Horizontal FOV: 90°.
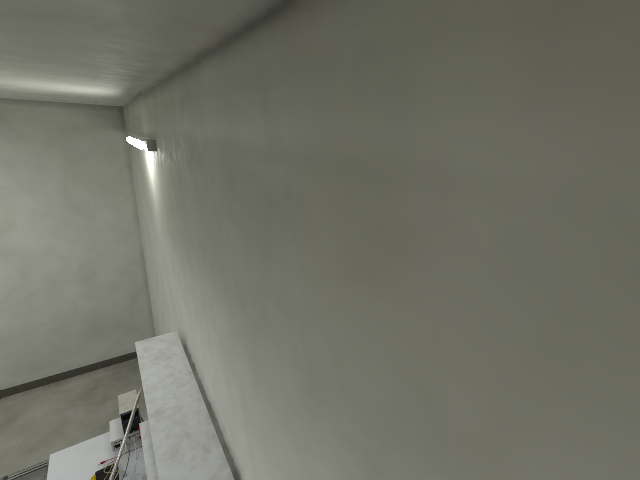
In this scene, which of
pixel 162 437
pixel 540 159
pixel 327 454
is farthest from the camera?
pixel 162 437

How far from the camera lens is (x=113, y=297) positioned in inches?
125.31

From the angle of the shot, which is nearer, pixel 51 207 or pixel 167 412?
pixel 167 412

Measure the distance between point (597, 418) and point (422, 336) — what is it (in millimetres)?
123

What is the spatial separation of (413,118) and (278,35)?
0.267 meters

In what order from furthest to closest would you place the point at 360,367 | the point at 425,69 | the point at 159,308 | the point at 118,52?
the point at 159,308 → the point at 118,52 → the point at 360,367 → the point at 425,69

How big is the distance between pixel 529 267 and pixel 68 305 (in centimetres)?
378.3

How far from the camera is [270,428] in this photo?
2.217ft

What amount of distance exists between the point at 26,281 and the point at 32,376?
37.81 inches

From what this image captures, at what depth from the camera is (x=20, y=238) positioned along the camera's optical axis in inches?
104.80

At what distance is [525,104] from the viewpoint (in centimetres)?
19.1

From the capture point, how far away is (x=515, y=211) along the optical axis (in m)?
0.205

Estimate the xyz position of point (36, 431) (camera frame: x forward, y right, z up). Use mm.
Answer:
(2604, -2311, -1561)

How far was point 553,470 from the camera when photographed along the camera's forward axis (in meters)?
0.208

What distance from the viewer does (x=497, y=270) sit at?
0.220 meters

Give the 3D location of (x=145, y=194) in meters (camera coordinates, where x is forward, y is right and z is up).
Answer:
(2.218, -1.212, 0.316)

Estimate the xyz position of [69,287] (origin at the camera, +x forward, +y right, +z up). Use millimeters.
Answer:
(2953, -2316, -439)

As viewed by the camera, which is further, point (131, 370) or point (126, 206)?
point (131, 370)

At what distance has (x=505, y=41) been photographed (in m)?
0.196

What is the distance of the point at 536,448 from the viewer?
0.705 ft

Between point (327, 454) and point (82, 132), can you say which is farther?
point (82, 132)

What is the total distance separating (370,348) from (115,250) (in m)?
3.393

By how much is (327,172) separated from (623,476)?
327 mm
